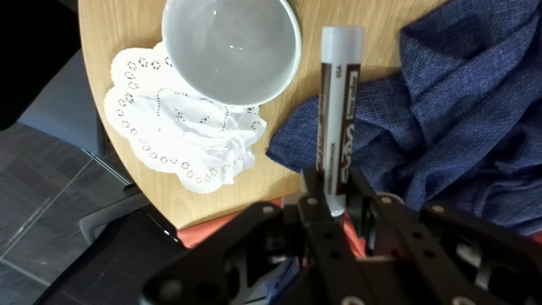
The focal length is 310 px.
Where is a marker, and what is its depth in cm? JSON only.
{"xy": [333, 105], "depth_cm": 13.9}
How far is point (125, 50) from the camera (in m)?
0.376
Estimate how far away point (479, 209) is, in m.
0.363
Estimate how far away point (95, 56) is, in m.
0.392
